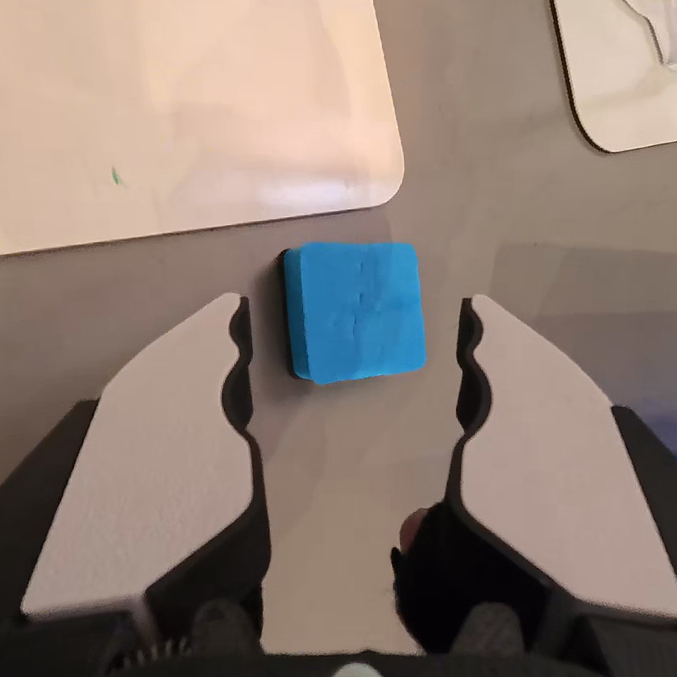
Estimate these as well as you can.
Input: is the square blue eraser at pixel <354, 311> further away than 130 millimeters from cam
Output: yes
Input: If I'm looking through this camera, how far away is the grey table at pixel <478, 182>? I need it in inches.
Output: approximately 9.6 inches
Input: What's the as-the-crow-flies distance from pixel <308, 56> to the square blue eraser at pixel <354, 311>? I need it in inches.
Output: approximately 4.0 inches
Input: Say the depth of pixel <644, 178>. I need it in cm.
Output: approximately 30.3 centimeters
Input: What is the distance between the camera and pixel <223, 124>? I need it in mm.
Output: approximately 187 millimeters
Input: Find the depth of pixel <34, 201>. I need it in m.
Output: approximately 0.160 meters
